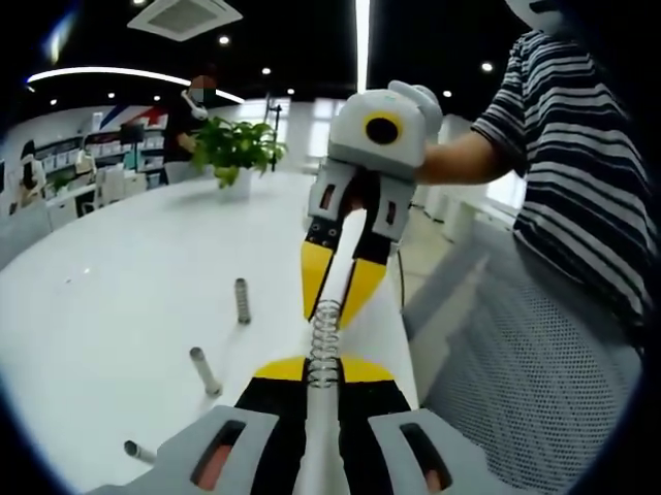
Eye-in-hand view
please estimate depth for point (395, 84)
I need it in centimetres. The distance between the lens and point (395, 84) is 13.8 centimetres.
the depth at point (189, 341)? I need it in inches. The estimated depth of point (189, 341) from the camera is 7.5 inches.
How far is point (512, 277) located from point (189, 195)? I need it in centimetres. Point (512, 277) and point (189, 195) sit about 107.3 centimetres from each other.
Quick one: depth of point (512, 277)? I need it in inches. Point (512, 277) is at a depth of 6.7 inches.
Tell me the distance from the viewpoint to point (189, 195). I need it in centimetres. Point (189, 195) sits 80.8 centimetres from the camera.
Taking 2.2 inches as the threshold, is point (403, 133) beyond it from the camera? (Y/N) Y
